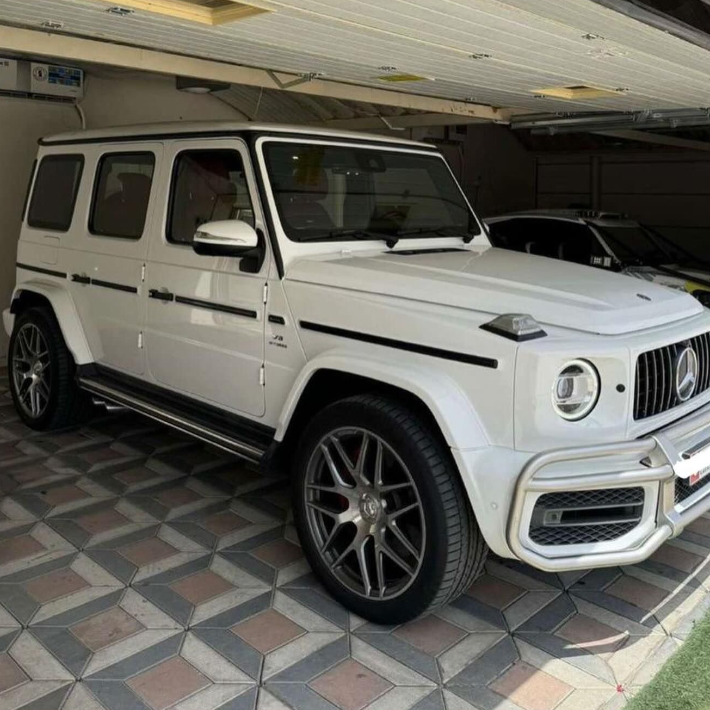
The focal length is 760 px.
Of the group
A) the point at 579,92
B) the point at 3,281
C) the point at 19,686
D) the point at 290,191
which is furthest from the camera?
the point at 3,281

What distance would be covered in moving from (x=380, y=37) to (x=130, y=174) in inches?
68.2

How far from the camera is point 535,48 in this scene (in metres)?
3.77

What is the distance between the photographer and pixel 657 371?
9.51 feet

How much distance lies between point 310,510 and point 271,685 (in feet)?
2.47

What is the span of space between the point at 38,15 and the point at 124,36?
1.69ft

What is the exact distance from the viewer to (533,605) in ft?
10.6

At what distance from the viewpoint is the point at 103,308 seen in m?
4.54

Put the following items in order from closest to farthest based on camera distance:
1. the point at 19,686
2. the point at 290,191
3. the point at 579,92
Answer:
1. the point at 19,686
2. the point at 290,191
3. the point at 579,92

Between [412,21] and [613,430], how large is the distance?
187cm

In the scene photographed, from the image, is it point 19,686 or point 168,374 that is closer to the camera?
point 19,686

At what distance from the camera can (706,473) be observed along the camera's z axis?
3018 millimetres

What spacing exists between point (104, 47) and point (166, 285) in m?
1.36

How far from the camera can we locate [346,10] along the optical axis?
304 centimetres

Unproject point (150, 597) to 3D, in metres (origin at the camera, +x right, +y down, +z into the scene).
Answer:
(-0.85, 1.01, 3.20)

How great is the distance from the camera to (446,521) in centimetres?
272

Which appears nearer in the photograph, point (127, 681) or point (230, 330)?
point (127, 681)

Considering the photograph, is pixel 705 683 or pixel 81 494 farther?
pixel 81 494

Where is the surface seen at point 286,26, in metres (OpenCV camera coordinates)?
(-0.30, -1.47, 3.38)

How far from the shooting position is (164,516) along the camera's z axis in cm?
398

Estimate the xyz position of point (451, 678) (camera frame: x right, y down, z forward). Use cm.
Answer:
(34, 114, 272)

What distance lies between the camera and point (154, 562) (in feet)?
11.4

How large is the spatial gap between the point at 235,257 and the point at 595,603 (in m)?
2.21
